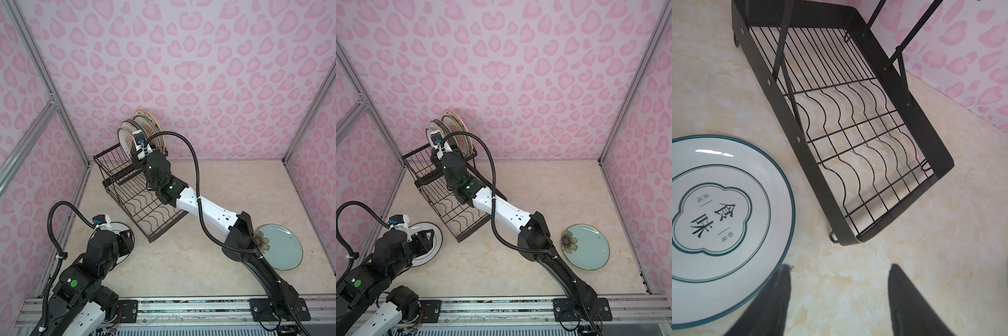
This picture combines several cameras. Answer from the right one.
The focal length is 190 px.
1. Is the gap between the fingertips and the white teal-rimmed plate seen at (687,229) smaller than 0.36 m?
yes
